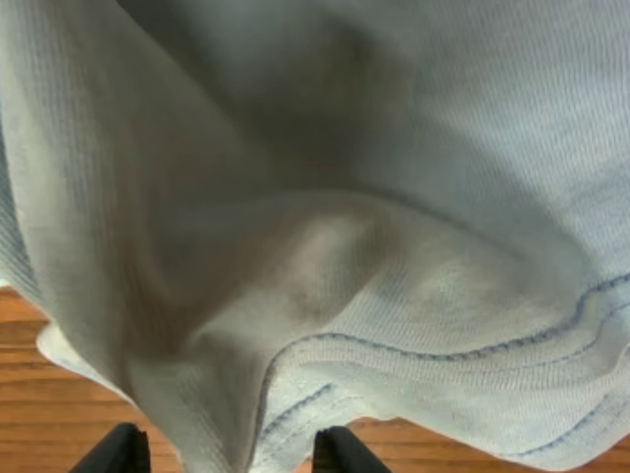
Input: I need to know which is nearer the camera, pixel column 486, row 327 or pixel column 154, row 339. Use a full sentence.
Output: In the depth comparison of pixel column 486, row 327 and pixel column 154, row 339, the closer one is pixel column 154, row 339.
Input: camera to pixel column 453, row 164 distance pls
A rough figure will do. Use a full sentence.
Output: Pixel column 453, row 164 is at a depth of 13 cm.
Input: Please report the distance between the lens and pixel column 598, row 263. A rough figure will do. Use a full sentence.
Output: Pixel column 598, row 263 is at a depth of 14 cm.
Input: Which is at a greater distance from the camera, pixel column 620, row 214 or pixel column 440, row 421? Use a full sentence.
Output: Ranking pixel column 620, row 214 and pixel column 440, row 421 by depth, the farther comes out as pixel column 440, row 421.
